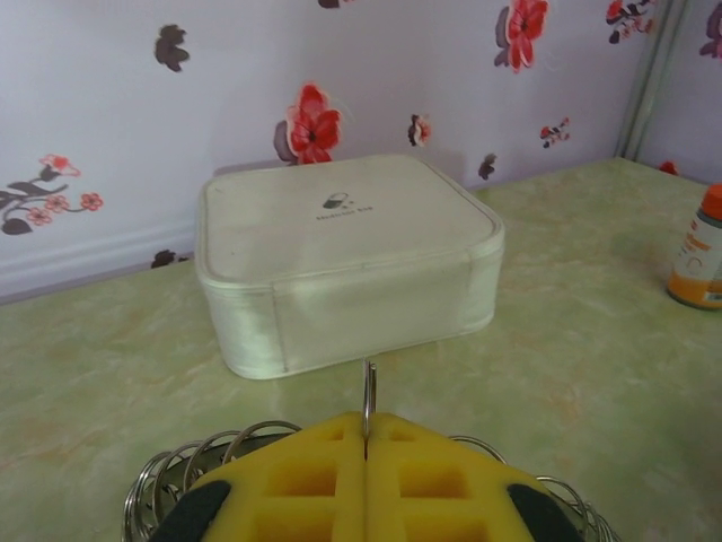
If the gripper pushed the bottle near (x=695, y=279) sideways away from itself, which way would the bottle near (x=695, y=279) slide, left or right, from the camera's view?

Right.

Would turning the camera left reduce the error in centring the bottle near (x=695, y=279)?

No.

